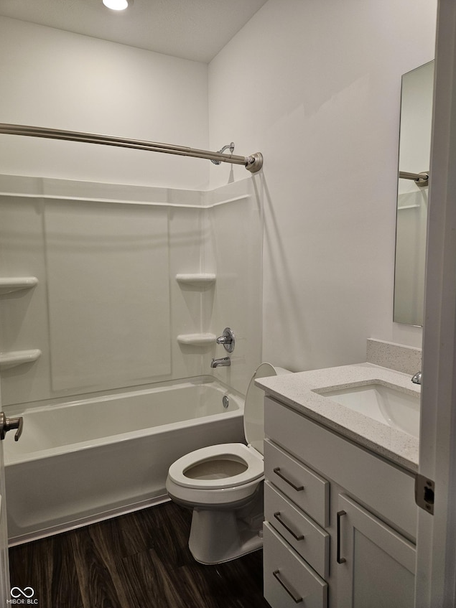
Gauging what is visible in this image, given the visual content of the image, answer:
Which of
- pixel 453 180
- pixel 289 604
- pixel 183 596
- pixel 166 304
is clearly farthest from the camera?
pixel 166 304

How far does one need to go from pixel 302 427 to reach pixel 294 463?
14cm

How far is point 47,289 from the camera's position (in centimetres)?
253

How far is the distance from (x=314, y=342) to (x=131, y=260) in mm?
1466

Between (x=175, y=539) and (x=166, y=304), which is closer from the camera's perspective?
(x=175, y=539)

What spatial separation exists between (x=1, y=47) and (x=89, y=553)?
288cm

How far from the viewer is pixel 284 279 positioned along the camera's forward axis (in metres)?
2.21

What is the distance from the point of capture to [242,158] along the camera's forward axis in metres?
2.34

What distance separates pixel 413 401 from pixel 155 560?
1374mm

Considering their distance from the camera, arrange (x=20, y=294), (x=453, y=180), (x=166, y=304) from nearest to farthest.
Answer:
(x=453, y=180) → (x=20, y=294) → (x=166, y=304)

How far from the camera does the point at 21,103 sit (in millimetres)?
2431

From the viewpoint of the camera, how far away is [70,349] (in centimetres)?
263

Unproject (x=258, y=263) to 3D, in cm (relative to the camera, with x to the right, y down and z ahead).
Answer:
(19, -25, 243)

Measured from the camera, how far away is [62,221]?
2.56m

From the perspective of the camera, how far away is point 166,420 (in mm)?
2823

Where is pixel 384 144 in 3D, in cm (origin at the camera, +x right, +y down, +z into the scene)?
(62, -63, 154)

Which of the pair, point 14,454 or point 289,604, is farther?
point 14,454

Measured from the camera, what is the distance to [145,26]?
245cm

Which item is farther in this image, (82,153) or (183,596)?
(82,153)

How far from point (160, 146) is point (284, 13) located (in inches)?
37.5

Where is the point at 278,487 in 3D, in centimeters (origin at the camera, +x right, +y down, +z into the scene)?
(17, 64, 135)

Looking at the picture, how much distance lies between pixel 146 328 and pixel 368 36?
215cm

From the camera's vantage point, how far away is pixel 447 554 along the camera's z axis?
56 centimetres
